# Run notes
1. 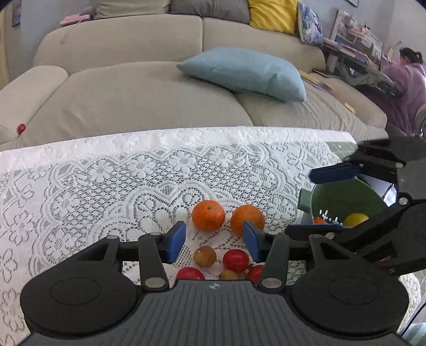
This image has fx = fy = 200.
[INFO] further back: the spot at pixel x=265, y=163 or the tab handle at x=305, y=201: the spot at pixel x=265, y=163
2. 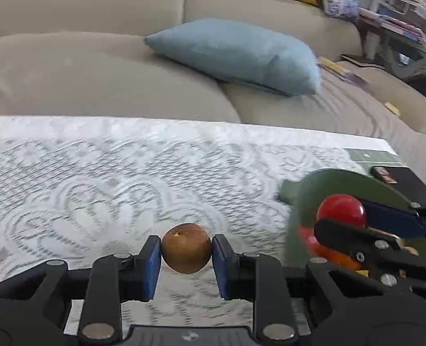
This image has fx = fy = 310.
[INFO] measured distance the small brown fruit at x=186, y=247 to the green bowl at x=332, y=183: 9.7 inches
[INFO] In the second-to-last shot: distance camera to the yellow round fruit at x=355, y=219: 9.8 inches
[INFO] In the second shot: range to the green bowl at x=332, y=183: 13.1 inches
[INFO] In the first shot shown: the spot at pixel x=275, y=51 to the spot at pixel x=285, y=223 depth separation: 29.4 inches
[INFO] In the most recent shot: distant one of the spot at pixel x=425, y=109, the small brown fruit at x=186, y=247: the spot at pixel x=425, y=109
